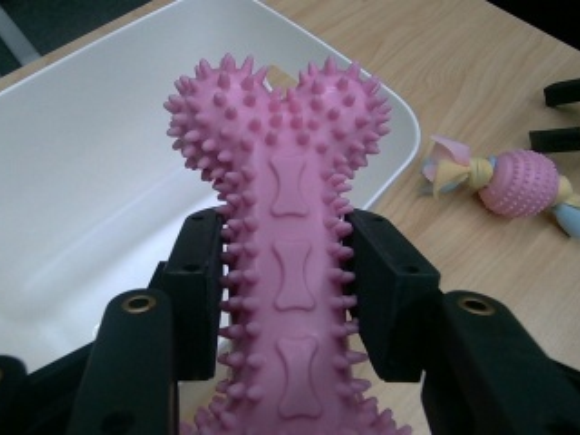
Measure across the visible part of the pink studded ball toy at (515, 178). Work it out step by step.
Physical size ~ 5.3 cm
Endpoints: (505, 214), (524, 151)
Size in pixels = sqrt((524 - 505)**2 + (214 - 151)**2) = 66 px
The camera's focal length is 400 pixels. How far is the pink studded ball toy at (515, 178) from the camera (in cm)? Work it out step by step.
Depth = focal length * physical size / size in pixels = 400 * 5.3 / 66 = 32.1 cm
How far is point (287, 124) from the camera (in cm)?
9.4
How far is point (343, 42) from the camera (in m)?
0.457
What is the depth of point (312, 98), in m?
0.094
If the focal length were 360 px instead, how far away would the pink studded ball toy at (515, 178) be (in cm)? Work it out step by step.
Depth = focal length * physical size / size in pixels = 360 * 5.3 / 66 = 28.9 cm
